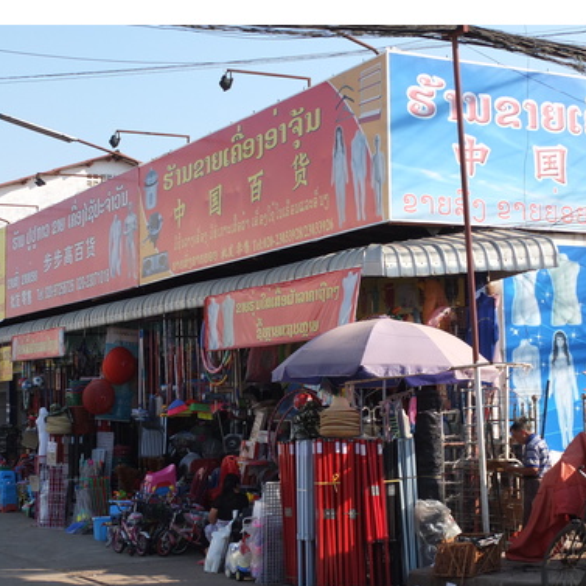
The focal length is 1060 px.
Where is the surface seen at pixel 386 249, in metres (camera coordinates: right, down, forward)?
(0.96, -0.45, 10.86)

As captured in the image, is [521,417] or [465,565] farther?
[521,417]

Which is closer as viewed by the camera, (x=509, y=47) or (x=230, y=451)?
(x=509, y=47)

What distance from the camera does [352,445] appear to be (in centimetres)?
1035

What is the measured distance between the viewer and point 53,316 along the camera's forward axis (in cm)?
2066

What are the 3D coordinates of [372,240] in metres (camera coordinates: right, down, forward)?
(0.96, -0.64, 12.83)

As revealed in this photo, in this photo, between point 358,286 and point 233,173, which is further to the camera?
point 233,173

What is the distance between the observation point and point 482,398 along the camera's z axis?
11.3m

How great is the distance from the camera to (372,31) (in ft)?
34.2

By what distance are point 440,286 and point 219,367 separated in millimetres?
3705

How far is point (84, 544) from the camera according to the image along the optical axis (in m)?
14.7

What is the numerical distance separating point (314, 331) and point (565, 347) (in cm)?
309

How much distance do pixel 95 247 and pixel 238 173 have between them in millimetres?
4874

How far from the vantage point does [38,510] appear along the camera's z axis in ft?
57.2

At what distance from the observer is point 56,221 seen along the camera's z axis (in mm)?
19834

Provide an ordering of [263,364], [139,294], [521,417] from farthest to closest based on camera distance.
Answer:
[139,294], [263,364], [521,417]

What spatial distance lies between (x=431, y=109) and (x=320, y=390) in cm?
342

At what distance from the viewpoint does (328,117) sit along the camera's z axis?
12.4m

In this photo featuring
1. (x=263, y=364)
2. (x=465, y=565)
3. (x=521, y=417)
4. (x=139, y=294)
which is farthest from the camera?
(x=139, y=294)

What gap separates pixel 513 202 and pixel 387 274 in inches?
92.0

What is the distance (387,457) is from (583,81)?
5362 millimetres

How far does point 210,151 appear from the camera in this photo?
1489 cm

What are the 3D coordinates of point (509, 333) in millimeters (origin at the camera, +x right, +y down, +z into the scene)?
(2460, 460, 11998)
